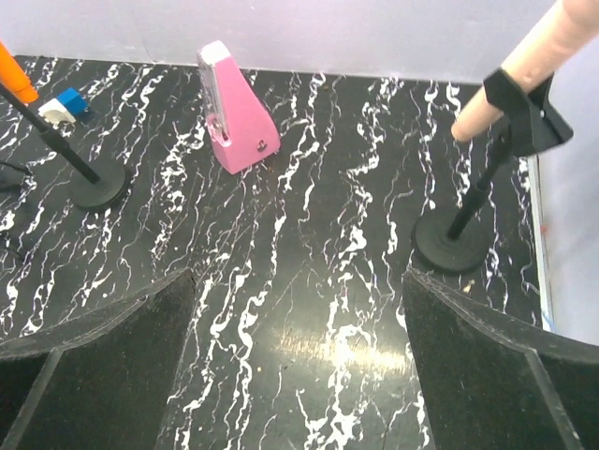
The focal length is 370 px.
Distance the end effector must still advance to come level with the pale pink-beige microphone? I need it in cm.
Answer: That'd be 17.6 centimetres.
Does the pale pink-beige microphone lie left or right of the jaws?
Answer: Going by the photo, right.
